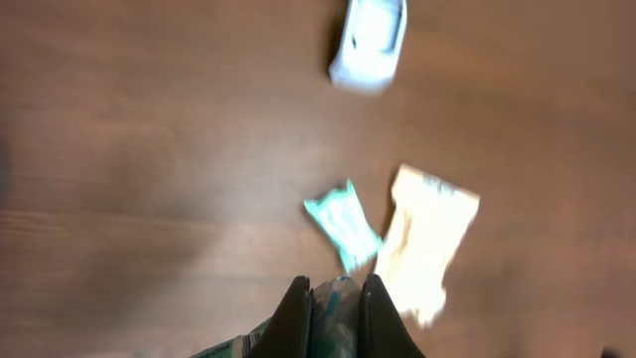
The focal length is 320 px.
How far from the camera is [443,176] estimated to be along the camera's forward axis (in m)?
0.578

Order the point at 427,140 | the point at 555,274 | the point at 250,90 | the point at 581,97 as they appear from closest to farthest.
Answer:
the point at 250,90 < the point at 427,140 < the point at 555,274 < the point at 581,97

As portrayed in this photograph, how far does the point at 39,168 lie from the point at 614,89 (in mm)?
1150

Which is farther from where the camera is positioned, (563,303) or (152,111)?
(563,303)

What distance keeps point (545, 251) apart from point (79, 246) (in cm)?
79.8

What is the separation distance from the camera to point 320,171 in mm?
496

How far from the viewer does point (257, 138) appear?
18.36 inches

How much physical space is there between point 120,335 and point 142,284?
0.062m

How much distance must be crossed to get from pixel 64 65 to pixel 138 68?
0.081 metres

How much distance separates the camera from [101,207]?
39.2cm

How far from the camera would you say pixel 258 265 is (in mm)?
452

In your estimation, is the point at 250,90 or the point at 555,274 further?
the point at 555,274

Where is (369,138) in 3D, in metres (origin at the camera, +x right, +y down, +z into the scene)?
(0.082, -0.068, 0.531)

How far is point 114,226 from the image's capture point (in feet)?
1.297

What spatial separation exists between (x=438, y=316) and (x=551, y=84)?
563 millimetres

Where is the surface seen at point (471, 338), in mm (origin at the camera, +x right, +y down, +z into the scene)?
(271, 282, 570)

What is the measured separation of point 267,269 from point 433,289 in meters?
0.269

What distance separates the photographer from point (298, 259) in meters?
0.472

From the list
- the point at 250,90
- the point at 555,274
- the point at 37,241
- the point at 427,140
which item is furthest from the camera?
the point at 555,274

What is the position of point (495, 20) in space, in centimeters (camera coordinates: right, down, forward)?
(36.4, -32.9, 66.0)

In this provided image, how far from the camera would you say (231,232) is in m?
0.442

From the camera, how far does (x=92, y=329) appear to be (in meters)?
0.378

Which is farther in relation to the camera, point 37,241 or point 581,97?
point 581,97
